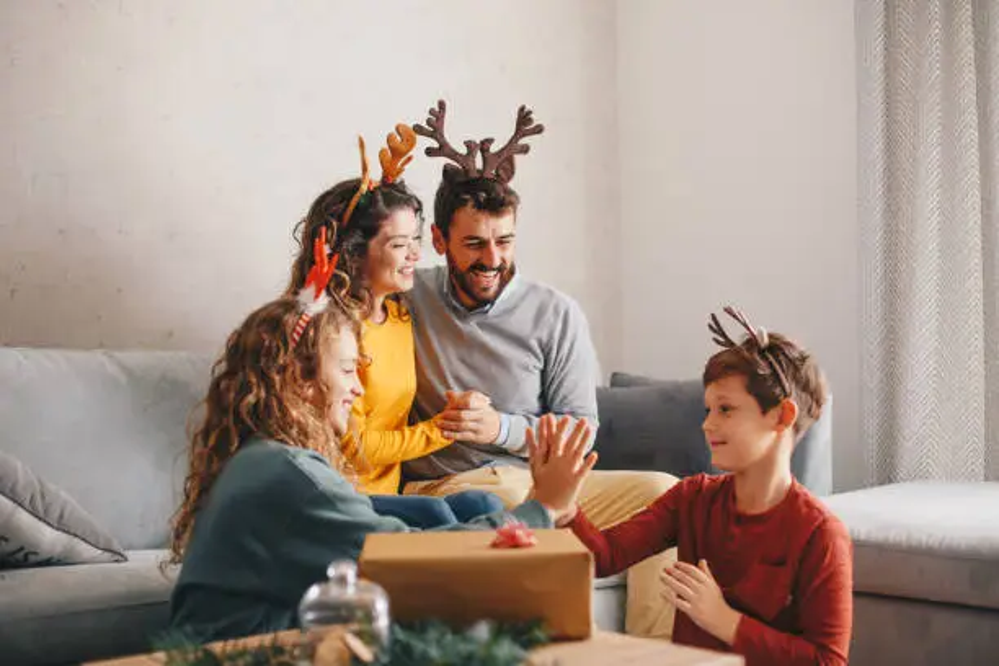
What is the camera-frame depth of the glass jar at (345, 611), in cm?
126.5
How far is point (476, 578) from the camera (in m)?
1.399
